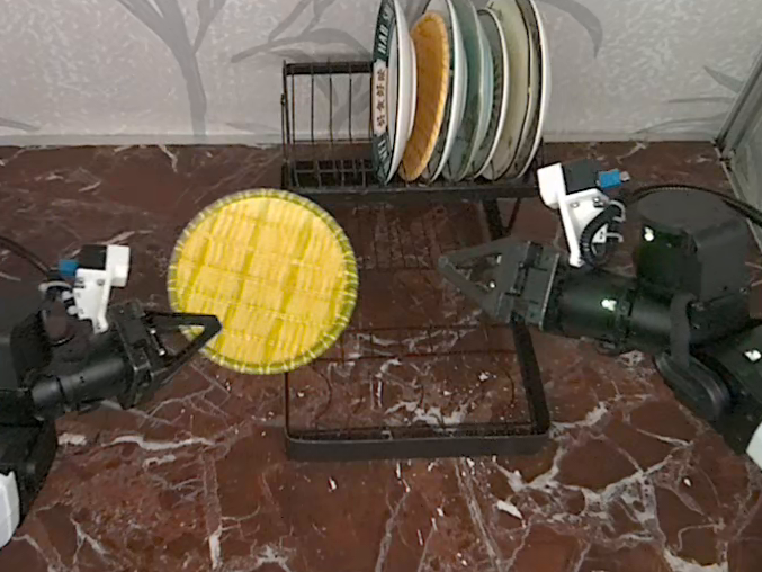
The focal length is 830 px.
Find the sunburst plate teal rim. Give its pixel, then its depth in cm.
(529, 12), 81.1 cm
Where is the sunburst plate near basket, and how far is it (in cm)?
(505, 1), 84.8 cm
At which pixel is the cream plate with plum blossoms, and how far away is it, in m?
(528, 56), 0.792 m
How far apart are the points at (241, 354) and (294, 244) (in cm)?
11.8
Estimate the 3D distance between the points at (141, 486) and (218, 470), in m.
0.087
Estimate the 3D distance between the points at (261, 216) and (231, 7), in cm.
41.5
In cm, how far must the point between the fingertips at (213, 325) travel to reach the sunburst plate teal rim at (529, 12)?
43.1
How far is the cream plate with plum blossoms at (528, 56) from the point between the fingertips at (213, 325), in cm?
39.4
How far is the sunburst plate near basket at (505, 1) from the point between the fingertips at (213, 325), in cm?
44.0
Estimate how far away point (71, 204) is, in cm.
118.1
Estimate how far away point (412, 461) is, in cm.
93.2
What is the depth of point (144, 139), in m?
1.276
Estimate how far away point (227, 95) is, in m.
1.238
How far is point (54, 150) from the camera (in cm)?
125.9
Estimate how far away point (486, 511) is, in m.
0.895
